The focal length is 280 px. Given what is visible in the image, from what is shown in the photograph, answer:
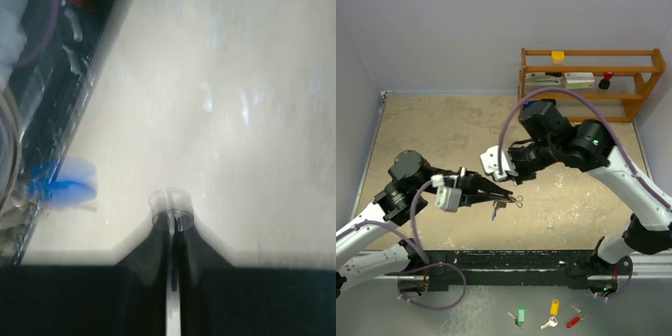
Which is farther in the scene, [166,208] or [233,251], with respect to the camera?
[233,251]

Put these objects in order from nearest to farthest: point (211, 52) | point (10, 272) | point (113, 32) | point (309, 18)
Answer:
1. point (10, 272)
2. point (113, 32)
3. point (211, 52)
4. point (309, 18)

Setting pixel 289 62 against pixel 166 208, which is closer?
pixel 166 208

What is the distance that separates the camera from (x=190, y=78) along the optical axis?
1.498 feet

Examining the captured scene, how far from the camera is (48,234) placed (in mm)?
431

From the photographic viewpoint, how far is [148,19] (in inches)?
17.19

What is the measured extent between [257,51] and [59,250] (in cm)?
47.2

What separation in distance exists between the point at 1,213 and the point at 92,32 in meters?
0.304

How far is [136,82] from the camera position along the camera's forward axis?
441 mm

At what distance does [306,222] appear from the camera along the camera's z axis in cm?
52.1

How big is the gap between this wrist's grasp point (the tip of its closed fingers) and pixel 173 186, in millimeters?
316

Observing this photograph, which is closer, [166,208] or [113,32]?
[166,208]

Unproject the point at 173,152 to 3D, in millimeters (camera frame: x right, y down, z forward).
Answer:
(10, -25, 461)

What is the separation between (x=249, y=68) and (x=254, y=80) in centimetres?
2.2

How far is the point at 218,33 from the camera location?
0.460 meters

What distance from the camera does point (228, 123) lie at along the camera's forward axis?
18.74 inches

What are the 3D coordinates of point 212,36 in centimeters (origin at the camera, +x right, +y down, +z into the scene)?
(7.4, -22.0, 45.9)

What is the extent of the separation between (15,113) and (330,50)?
0.555 metres

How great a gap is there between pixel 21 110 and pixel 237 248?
423 mm

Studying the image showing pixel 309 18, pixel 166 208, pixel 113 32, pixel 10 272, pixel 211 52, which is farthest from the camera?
pixel 309 18

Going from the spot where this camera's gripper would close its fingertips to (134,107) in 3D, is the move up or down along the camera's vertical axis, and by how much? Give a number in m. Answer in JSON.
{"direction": "up", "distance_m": 0.114}

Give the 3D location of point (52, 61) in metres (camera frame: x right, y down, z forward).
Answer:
(-0.170, -0.158, 0.410)

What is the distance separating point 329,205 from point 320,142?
12.6cm

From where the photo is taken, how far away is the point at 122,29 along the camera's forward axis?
0.430m

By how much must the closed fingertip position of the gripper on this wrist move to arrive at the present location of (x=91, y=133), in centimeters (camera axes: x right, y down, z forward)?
(-12.2, -7.2, 28.3)

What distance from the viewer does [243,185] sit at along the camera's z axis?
0.490 metres

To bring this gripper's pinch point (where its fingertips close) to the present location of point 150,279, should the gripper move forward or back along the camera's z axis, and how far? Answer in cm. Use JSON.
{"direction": "back", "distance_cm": 10.2}
